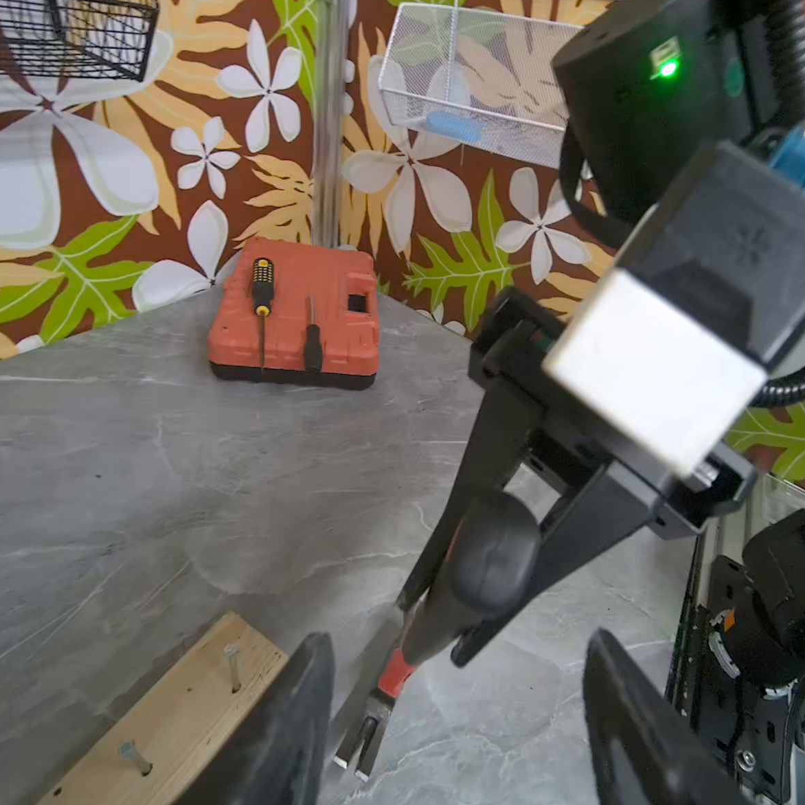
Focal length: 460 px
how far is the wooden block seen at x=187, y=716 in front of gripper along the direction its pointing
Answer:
~10.2 cm
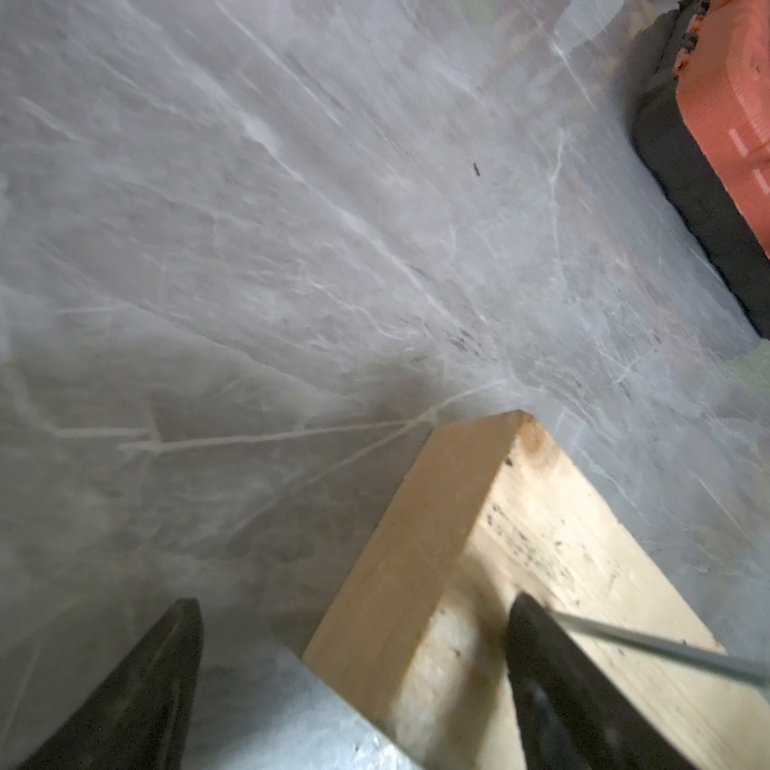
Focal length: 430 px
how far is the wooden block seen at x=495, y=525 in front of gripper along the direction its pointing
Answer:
~1.4 cm
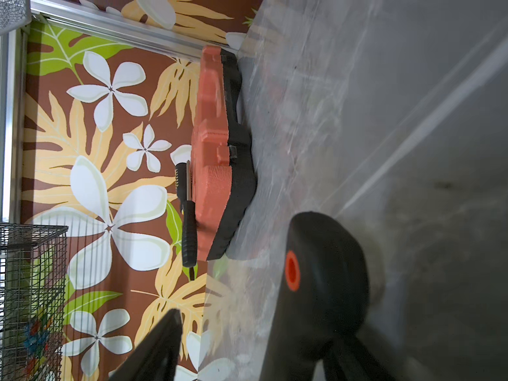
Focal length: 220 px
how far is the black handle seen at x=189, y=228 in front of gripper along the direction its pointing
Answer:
~13.6 cm
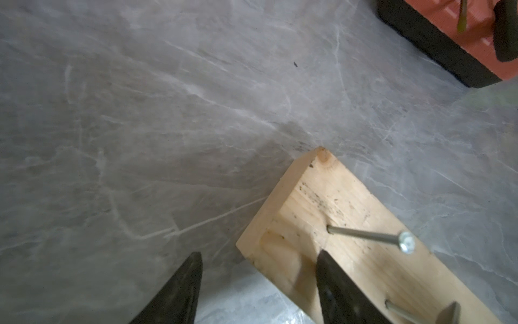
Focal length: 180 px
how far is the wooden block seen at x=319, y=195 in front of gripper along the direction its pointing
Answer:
~2.4 cm
